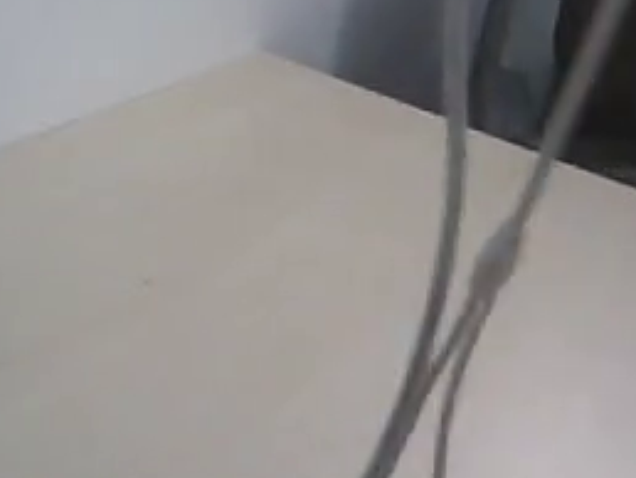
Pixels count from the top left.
how much farther is the spot at 385,82 compared to the spot at 126,146
In millimetres, please. 439 mm.
Say the depth of the spot at 585,131. In millimetres, please. 1059 mm.
Which sits further from the lens, the spot at 341,397 or the spot at 403,227? The spot at 403,227.
what depth is the spot at 8,333 at
In millimetres, please. 551 mm.
Say the depth of the spot at 378,262. In millimetres, please. 669 mm.
